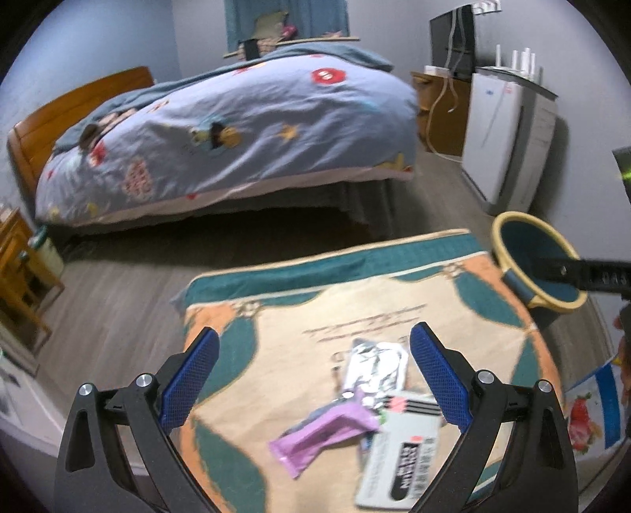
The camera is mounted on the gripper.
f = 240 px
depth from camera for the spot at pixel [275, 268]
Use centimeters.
Somewhere near 37.1 cm.
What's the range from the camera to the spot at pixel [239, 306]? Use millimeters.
Roughly 336 mm from the viewpoint.
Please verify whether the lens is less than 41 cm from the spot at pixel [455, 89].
nope
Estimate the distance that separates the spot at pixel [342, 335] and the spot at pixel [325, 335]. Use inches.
It comes to 0.8 in.
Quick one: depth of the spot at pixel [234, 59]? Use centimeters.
That's 207.6 cm.
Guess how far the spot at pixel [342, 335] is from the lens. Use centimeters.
29.6 cm.
